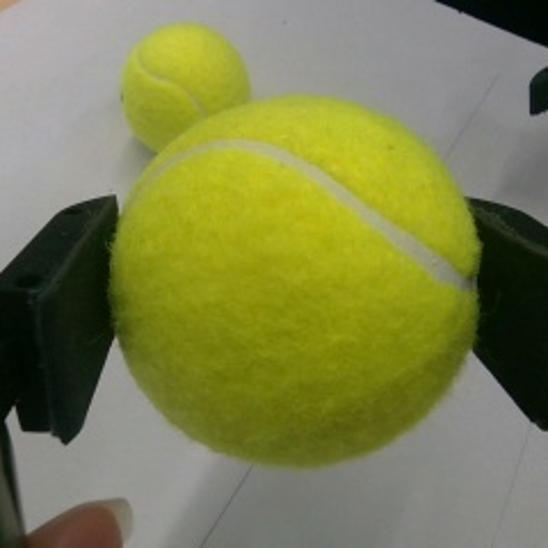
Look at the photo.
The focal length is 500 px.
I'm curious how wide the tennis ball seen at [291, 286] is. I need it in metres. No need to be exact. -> Roughly 0.07 metres.
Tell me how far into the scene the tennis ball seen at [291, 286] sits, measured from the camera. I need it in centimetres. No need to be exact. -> About 8 centimetres from the camera.
